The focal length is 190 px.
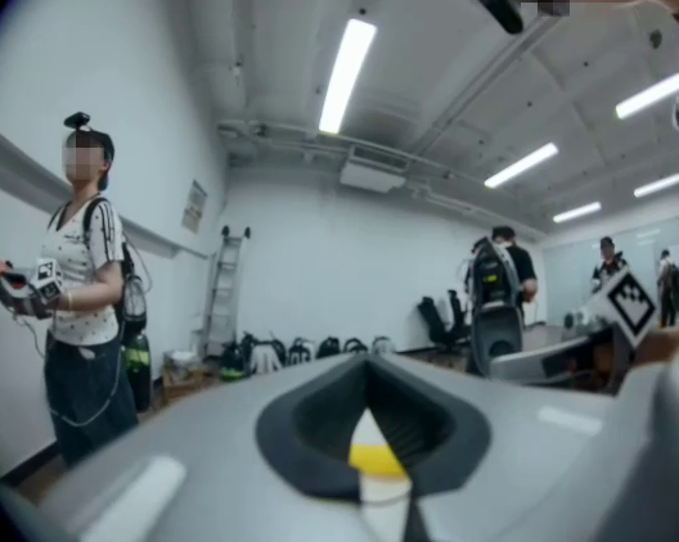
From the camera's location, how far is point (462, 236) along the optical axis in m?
3.64

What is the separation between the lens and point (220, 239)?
2614 millimetres

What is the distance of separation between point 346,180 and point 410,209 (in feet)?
4.54

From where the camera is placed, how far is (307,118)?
2.19 metres

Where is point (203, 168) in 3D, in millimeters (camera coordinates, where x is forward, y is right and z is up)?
(1977, -1684, 1198)

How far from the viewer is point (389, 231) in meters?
3.26

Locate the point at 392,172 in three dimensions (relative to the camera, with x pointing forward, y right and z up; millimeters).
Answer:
(2626, 778, 1488)

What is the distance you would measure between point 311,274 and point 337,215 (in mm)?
1048

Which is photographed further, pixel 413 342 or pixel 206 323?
pixel 413 342

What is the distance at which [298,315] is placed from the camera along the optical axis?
2802mm

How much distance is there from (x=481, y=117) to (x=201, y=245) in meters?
4.26

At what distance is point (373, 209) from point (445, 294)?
6.959 feet

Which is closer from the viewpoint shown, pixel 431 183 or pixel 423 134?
pixel 423 134

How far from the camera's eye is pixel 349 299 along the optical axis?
2985 millimetres

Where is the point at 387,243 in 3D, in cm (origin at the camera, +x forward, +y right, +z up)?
(323.8, 82.7, 47.7)

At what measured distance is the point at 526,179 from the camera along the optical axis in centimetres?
271.6

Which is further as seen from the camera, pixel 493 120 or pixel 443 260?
pixel 443 260

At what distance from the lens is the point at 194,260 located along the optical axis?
7.292 ft

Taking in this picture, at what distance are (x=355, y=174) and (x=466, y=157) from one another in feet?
7.05

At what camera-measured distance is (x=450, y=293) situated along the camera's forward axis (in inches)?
120.87

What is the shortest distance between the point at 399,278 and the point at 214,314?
2887 millimetres
